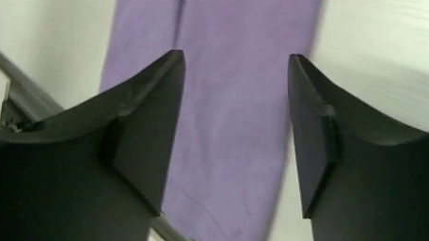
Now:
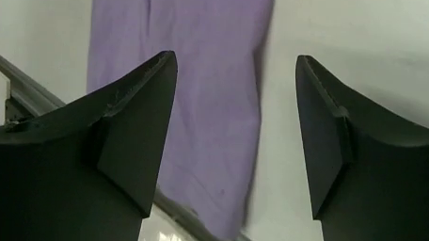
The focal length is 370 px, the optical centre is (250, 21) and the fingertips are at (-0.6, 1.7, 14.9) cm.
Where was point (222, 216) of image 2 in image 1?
out of view
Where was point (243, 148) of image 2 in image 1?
[264, 189]
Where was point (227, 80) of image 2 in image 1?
[254, 116]
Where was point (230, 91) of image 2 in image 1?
[257, 128]
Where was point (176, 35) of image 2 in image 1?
[204, 62]
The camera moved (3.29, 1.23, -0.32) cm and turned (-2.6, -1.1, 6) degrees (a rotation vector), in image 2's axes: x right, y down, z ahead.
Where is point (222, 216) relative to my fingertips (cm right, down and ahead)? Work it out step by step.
Match in image 1: out of view, so can't triangulate
Depth by eye ≈ 27.1 cm
Right of the camera = (x - centre x) × depth / focal length = (222 - 250) × 27.1 / 370 = -2.1 cm
Down from the camera = (y - centre y) × depth / focal length = (216 - 21) × 27.1 / 370 = 14.3 cm
From the fingertips = (right, down, depth) - fingertips = (-2.1, 14.3, 27.1) - (-0.6, 1.7, 14.9) = (-1.5, 12.6, 12.2) cm
Between the fingers? no
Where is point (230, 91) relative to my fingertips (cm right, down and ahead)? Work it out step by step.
Match in image 1: (257, 128)
Lens distortion: small
Without the rotation = (257, 128) rotated by (2.6, 1.1, -6) degrees = (274, 108)
Disparity in x = 274 - 230 = 44 px
Pixels from centre = 274 - 250 = 24 px
Depth = (focal length × move right - pixels from centre × move ahead) / disparity = (370 × 3.29 - 24 × (-0.32)) / 44 = (1217.3 - (-7.68)) / 44 = 1224.98 / 44 = 27.8 cm
Right of the camera = (x - centre x) × depth / focal length = (230 - 250) × 27.8 / 370 = -1.5 cm
Down from the camera = (y - centre y) × depth / focal length = (91 - 21) × 27.8 / 370 = 5.3 cm
From the fingertips = (right, down, depth) - fingertips = (-1.5, 5.3, 27.8) - (-0.6, 1.7, 14.9) = (-0.9, 3.6, 12.9) cm
Between the fingers? no
